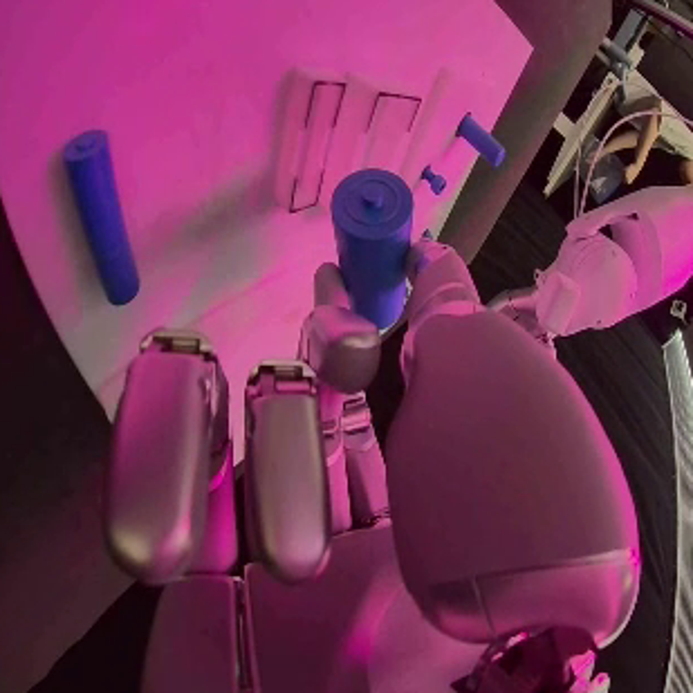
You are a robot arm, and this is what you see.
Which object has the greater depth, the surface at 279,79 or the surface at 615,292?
surface at 615,292

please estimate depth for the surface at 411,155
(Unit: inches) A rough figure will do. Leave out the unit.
8

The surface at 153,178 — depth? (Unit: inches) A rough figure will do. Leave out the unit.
4

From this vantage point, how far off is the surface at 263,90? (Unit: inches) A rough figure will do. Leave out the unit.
4

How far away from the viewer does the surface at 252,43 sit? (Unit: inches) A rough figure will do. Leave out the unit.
3

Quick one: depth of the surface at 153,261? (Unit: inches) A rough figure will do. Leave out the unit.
5

